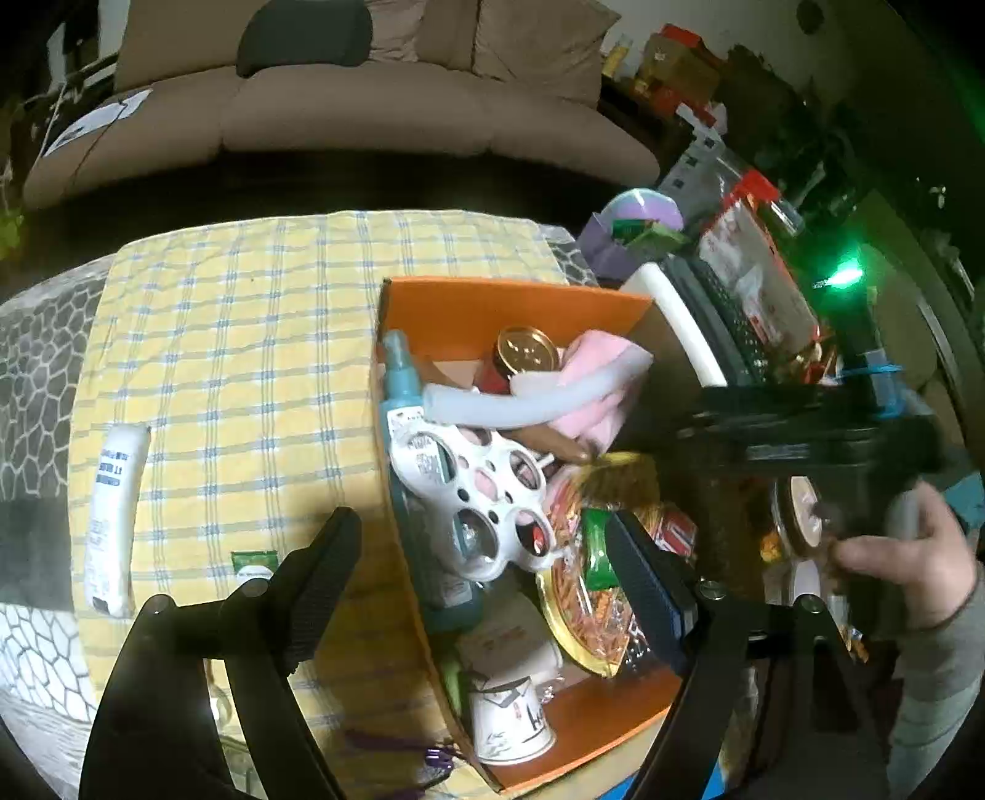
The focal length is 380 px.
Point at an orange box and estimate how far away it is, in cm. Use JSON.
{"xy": [524, 309], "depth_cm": 27.3}
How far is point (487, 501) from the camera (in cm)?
19.9
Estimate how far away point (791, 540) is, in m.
0.238
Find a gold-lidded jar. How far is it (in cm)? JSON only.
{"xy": [526, 352], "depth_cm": 26.7}
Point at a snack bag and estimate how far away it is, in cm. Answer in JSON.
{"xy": [592, 591], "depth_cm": 21.6}
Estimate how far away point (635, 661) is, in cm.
19.9
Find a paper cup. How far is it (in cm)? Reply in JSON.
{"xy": [510, 716], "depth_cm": 14.9}
